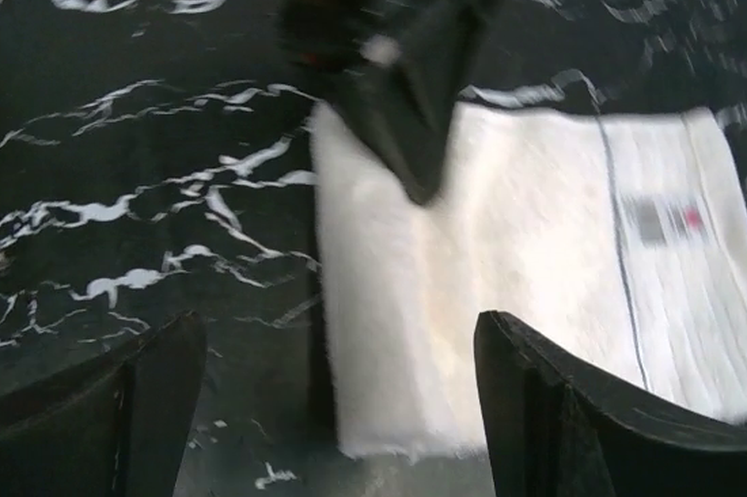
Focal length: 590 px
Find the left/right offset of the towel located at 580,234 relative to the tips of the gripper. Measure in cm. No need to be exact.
Right: 11 cm
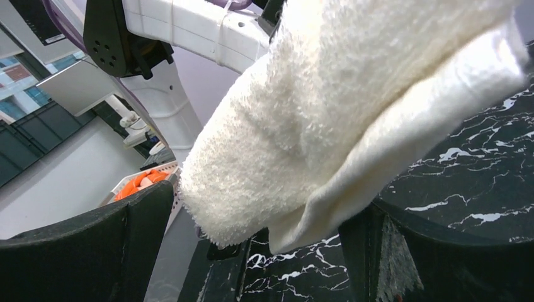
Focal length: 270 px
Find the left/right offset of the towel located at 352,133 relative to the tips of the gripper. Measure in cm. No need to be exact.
Right: 3 cm
